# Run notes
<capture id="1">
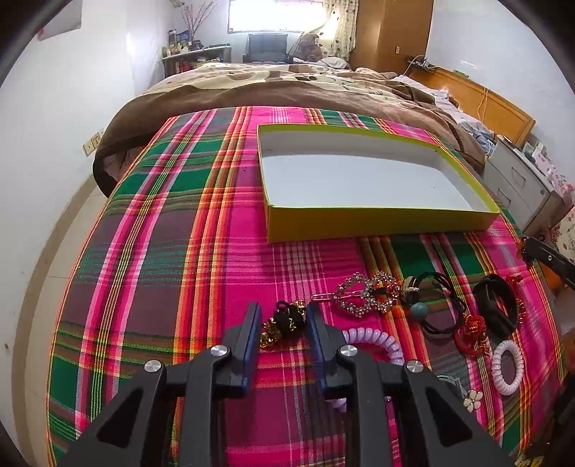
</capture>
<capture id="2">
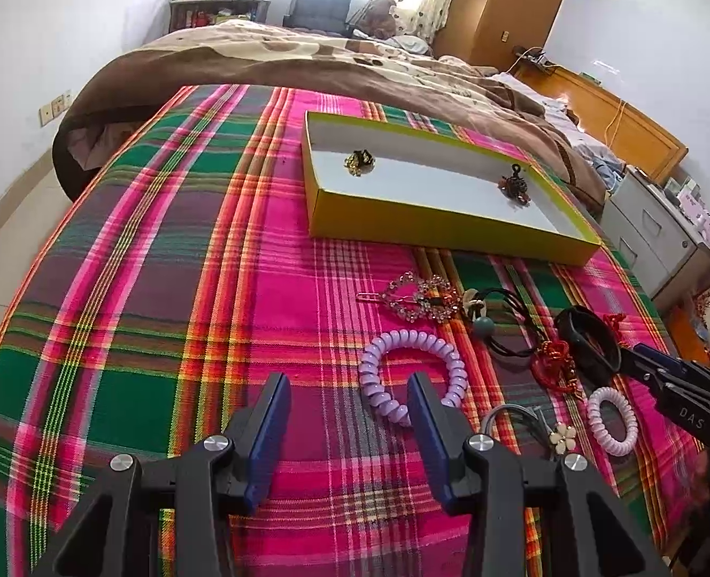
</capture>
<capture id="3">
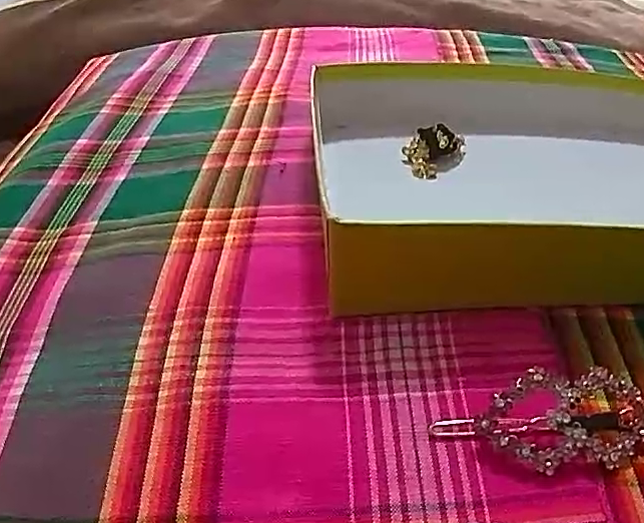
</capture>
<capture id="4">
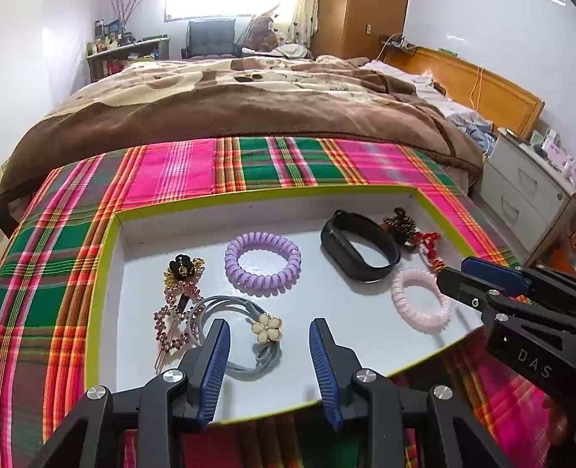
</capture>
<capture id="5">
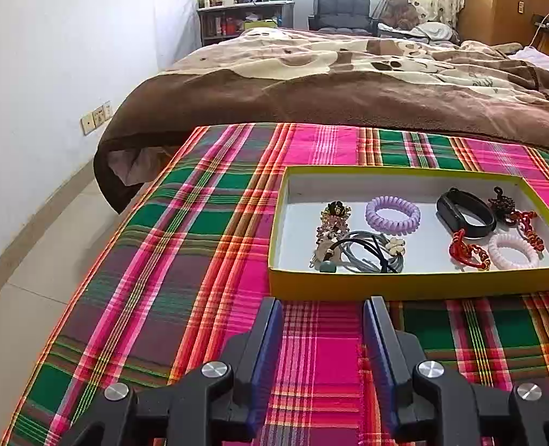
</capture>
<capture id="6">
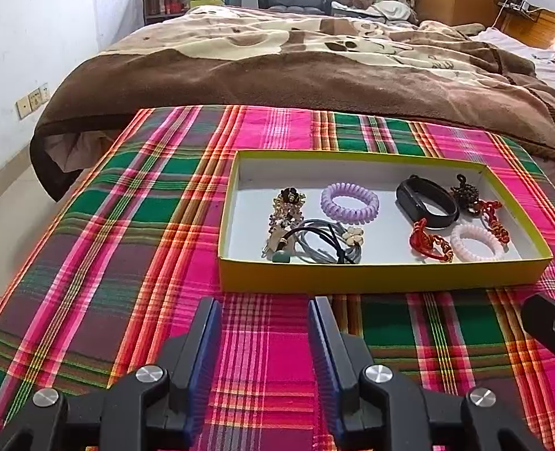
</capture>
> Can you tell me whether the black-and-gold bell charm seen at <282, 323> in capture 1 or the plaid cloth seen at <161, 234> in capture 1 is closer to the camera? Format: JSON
{"estimate": "black-and-gold bell charm"}
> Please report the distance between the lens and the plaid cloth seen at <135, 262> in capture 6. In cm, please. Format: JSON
{"estimate_cm": 26.0}
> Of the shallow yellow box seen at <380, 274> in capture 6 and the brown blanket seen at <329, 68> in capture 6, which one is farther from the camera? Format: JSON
{"estimate": "brown blanket"}
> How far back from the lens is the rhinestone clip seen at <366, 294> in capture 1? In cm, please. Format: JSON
{"estimate_cm": 13.3}
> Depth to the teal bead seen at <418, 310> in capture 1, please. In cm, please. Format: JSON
{"estimate_cm": 12.2}
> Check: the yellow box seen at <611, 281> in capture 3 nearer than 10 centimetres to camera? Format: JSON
{"estimate": false}
